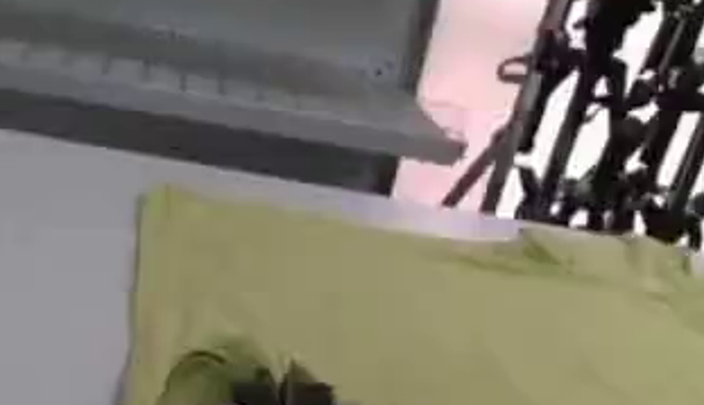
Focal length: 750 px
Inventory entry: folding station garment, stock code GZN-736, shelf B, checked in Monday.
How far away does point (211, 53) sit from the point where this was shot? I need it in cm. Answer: 129 centimeters
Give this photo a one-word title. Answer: Fabric
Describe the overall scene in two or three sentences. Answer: A yellowish-green piece of fabric is spread out on a pale, flat surface, with a dark object at the bottom edge of the view. Behind it are a grey structure on the left and a cluster of dark, rod-like equipment against a bright background on the right. The picture is tilted and somewhat blurry.
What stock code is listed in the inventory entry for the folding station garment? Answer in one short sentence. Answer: The stock code listed is GZN-736.
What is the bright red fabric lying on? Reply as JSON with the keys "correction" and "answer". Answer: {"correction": "The fabric is yellowish-green, not bright red.", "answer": "a pale, flat surface"}
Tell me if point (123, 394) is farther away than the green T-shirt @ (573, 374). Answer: no
